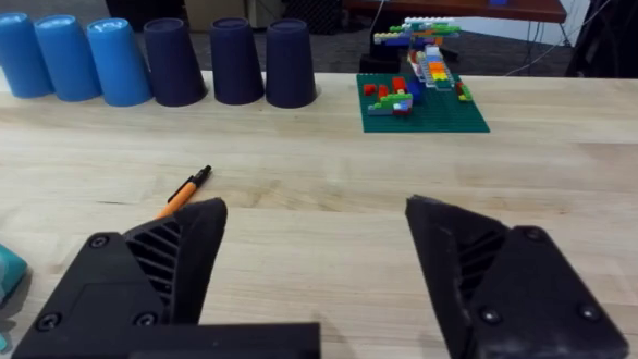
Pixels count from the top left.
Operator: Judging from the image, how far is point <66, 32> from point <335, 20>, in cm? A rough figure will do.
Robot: 274
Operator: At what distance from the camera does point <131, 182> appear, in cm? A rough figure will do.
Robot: 44
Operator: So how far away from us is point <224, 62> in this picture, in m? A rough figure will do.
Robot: 0.53
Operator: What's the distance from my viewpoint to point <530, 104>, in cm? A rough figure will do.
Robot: 56
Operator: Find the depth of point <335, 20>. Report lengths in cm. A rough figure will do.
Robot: 303
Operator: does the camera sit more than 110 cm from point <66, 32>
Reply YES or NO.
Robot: NO.
